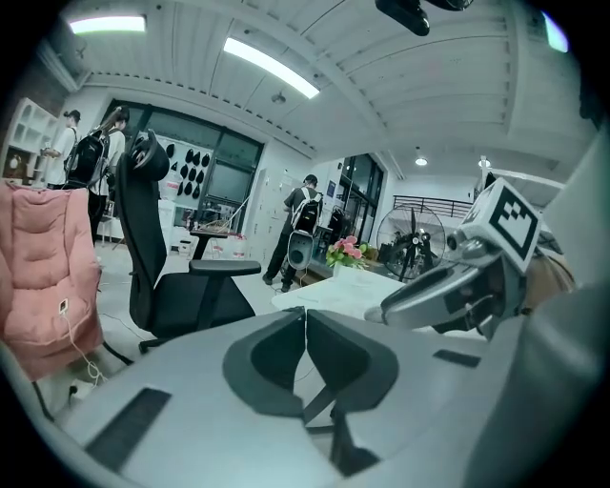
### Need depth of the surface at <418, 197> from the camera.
approximately 5.79 metres

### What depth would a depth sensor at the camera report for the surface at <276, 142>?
approximately 2.80 metres

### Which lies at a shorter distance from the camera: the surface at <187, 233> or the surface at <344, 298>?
the surface at <344, 298>

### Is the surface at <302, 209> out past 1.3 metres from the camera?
yes

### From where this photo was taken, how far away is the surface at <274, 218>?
approximately 2.69 metres

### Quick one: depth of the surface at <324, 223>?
approximately 4.12 metres

